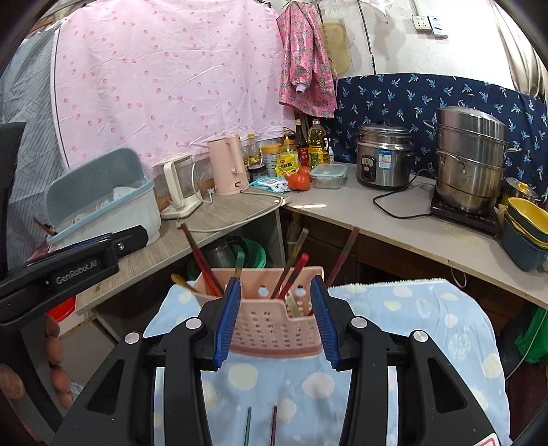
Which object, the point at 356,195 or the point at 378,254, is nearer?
the point at 378,254

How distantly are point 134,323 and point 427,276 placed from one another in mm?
1140

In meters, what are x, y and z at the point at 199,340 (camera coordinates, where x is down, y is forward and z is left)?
(0.042, 0.071, 0.030)

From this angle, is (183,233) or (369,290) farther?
(183,233)

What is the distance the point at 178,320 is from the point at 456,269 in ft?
2.33

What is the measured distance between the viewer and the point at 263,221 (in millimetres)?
884

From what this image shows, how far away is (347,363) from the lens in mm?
64

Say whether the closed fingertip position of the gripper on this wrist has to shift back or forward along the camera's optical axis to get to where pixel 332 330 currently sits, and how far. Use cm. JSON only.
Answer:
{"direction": "back", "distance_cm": 5.2}

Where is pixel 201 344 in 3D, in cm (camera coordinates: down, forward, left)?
(4.3, 6.9, 2.8)

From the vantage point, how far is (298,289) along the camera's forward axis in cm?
31.8

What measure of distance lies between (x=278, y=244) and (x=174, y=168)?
519 millimetres

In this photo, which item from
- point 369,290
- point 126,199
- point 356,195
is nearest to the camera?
point 369,290

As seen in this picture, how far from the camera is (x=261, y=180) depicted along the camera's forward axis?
0.95 m

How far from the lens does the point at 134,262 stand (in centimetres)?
51.7

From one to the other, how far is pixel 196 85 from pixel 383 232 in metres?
0.93

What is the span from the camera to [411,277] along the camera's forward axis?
1.926 feet

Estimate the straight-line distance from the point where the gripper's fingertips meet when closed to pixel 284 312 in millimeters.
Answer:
148

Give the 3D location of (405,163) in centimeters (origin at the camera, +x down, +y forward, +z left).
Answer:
(-27.2, 70.9, -51.9)

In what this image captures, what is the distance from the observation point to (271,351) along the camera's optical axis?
1.028ft

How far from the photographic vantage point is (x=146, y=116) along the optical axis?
0.62m

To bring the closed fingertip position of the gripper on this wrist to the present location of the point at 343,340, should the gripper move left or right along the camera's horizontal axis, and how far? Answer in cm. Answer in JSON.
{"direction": "right", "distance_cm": 2.5}

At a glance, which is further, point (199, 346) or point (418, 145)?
point (418, 145)

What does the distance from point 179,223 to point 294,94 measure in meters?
0.85

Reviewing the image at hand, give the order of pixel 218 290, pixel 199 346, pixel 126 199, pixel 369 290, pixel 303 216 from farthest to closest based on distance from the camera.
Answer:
1. pixel 303 216
2. pixel 126 199
3. pixel 369 290
4. pixel 218 290
5. pixel 199 346

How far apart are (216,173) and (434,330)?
2.899ft

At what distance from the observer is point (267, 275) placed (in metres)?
0.32

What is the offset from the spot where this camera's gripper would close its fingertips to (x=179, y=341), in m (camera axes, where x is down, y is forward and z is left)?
(0.004, -0.065, 0.036)
